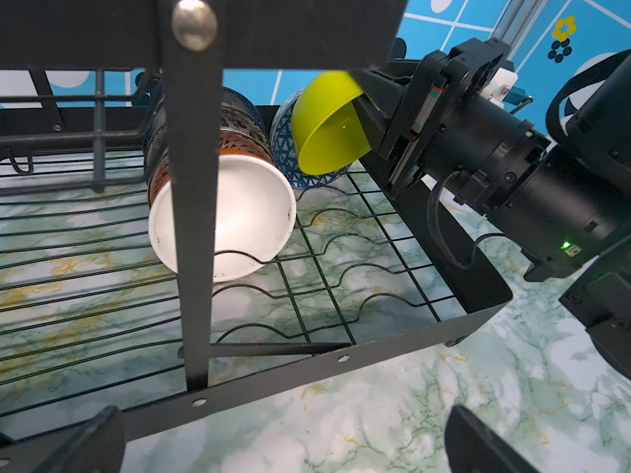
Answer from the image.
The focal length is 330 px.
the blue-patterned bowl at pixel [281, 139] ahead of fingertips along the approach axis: 28.5 cm.
